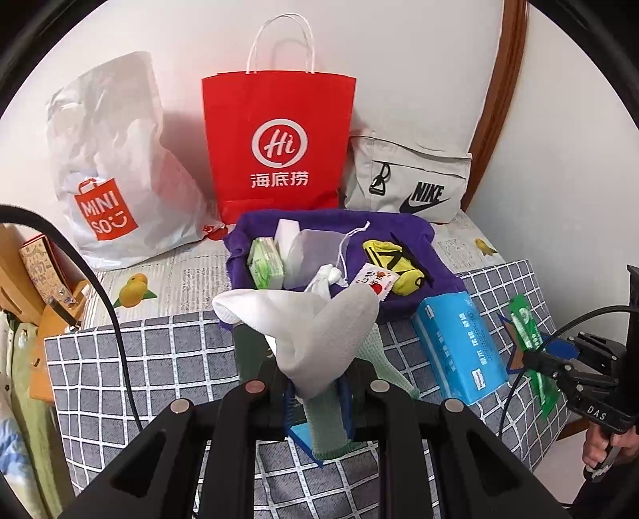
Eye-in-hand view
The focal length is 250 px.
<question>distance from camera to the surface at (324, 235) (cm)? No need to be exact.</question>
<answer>Roughly 33 centimetres</answer>
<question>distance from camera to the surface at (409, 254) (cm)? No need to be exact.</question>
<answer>Roughly 40 centimetres</answer>
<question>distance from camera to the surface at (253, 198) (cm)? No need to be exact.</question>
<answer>Roughly 40 centimetres</answer>
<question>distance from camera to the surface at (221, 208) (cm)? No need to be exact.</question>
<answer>Roughly 41 centimetres</answer>
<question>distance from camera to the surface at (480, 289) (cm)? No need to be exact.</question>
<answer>Roughly 39 centimetres</answer>
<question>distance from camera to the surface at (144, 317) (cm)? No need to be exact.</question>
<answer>Roughly 29 centimetres</answer>
